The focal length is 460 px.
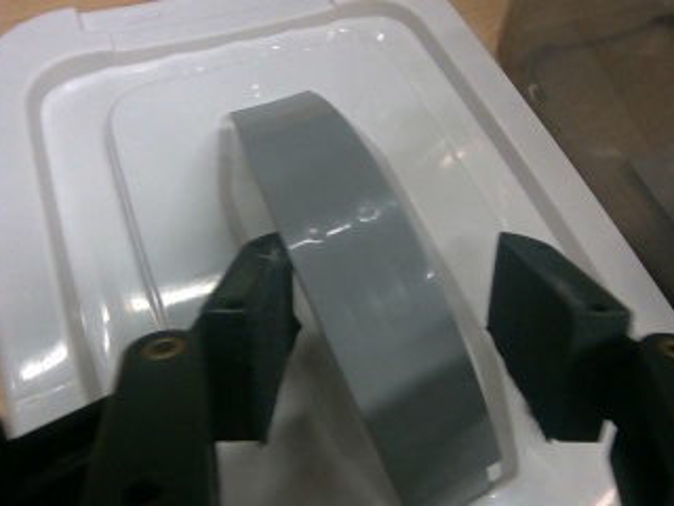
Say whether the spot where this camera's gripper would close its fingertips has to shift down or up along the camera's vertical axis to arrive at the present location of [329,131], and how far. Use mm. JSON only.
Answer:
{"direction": "up", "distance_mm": 37}

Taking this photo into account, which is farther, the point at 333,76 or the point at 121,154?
the point at 333,76

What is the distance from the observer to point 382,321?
94 mm

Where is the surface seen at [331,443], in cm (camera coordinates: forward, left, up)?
(11.9, 0.1, -5.0)

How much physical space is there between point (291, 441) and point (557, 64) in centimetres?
17.7

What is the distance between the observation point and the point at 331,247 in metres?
0.10

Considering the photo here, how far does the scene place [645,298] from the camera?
0.473 ft

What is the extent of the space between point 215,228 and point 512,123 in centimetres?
11.5

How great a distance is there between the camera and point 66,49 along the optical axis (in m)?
0.16

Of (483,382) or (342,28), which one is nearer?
(483,382)

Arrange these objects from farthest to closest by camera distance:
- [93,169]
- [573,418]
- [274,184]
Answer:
[93,169]
[274,184]
[573,418]

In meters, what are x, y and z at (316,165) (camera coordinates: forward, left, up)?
(0.105, 0.005, 0.020)

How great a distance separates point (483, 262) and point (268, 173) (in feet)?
0.25

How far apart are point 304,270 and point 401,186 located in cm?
7.3

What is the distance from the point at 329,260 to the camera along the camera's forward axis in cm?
9.6

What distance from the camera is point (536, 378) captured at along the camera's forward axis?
0.272 feet

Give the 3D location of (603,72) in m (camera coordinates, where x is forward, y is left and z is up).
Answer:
(0.187, -0.112, 0.076)

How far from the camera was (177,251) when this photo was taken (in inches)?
5.35

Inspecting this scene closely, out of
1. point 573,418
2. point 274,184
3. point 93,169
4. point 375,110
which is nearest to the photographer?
point 573,418

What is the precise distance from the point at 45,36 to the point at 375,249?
0.15 meters

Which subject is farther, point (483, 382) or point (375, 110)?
point (375, 110)

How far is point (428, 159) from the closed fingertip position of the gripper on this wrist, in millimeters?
64

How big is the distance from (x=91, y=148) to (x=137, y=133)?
1.5 cm

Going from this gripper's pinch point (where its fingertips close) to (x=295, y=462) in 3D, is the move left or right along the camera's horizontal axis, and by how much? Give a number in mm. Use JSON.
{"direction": "left", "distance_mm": 24}

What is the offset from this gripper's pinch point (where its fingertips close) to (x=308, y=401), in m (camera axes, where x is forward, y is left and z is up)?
(0.009, 0.021, -0.032)

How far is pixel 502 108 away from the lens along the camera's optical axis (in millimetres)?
172

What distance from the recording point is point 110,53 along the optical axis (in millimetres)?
162
